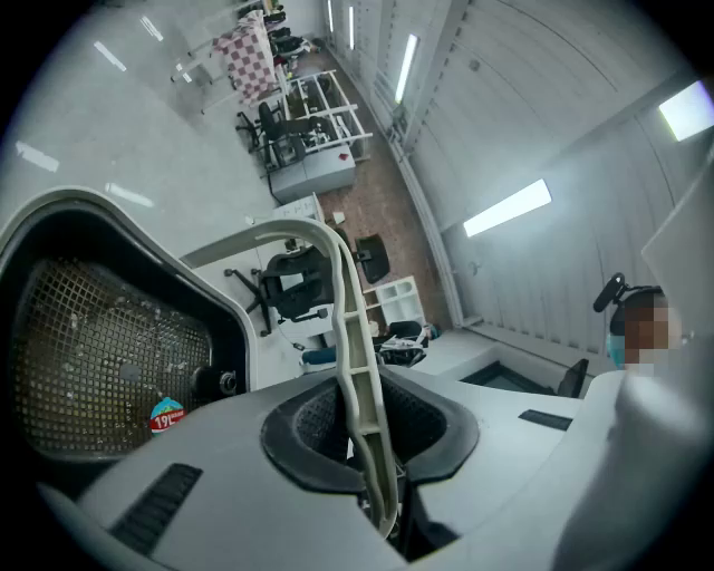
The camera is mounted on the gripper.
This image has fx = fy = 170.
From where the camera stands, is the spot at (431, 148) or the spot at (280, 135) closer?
the spot at (280, 135)
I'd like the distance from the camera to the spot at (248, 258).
1.59 m
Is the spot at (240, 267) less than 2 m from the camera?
yes
